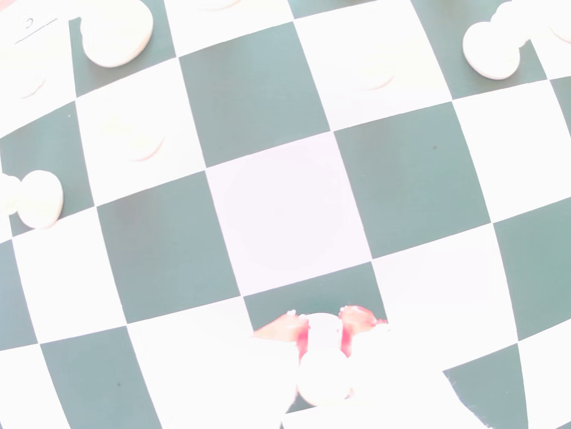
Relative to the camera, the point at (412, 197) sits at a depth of 13 centimetres.
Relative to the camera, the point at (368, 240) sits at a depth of 13 centimetres.
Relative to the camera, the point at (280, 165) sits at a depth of 14 centimetres.
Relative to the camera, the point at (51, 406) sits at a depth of 14 centimetres.
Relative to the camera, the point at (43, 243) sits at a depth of 14 centimetres.
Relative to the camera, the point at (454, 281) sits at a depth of 13 centimetres.
